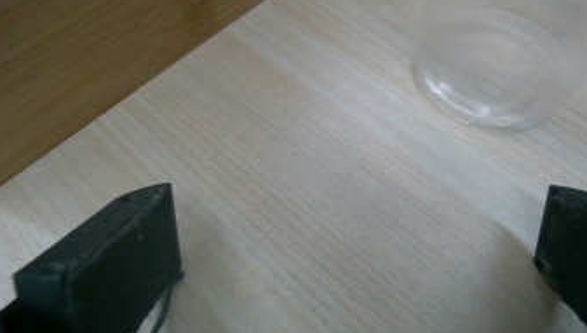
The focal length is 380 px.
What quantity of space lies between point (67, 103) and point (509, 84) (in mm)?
131

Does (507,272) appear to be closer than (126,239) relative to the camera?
No

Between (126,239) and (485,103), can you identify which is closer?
(126,239)

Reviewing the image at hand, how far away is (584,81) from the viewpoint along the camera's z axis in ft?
0.383

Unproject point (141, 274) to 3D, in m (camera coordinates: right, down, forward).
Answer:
(-0.028, 0.020, 0.071)

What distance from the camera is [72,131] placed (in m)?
0.120

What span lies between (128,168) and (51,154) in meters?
0.025

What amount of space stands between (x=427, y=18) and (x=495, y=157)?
0.059 meters

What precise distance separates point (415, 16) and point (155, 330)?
0.426 feet

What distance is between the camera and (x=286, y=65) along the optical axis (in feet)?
0.423

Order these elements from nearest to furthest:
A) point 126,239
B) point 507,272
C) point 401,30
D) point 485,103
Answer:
point 126,239, point 507,272, point 485,103, point 401,30

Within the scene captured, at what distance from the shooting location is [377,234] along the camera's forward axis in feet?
0.325

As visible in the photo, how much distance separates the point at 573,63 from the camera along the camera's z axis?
4.57 inches

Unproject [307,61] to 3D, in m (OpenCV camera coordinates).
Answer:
(0.005, -0.036, 0.129)

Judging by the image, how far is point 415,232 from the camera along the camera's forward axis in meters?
0.098

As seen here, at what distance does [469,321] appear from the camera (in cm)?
8.6

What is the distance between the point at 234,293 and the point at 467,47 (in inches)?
4.06

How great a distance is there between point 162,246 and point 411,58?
9.8 cm

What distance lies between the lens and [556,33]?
4.83 inches

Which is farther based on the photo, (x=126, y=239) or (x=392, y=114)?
(x=392, y=114)

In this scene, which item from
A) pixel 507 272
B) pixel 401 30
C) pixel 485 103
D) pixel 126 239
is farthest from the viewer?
pixel 401 30

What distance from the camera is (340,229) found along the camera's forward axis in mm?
101

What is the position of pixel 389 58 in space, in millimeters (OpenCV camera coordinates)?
(33, -37, 128)
